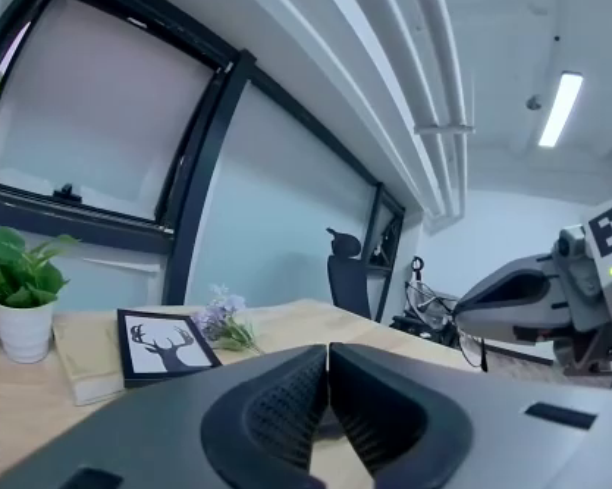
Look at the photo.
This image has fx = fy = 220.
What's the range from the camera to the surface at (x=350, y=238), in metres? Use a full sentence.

The distance between the lens and the surface at (x=350, y=238) is 1.393m.

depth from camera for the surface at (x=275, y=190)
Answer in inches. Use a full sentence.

The distance from the camera to the surface at (x=275, y=190) is 49.7in.

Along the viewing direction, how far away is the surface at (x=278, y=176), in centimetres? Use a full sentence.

The surface at (x=278, y=176) appears at a camera distance of 125.9cm.

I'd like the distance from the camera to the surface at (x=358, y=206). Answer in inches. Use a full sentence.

In camera coordinates, the surface at (x=358, y=206) has a depth of 79.5in.

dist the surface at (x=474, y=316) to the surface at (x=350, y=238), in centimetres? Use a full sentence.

As the crow flies, the surface at (x=474, y=316) to the surface at (x=350, y=238) is 124.5cm.

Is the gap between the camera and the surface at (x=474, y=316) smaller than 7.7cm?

No

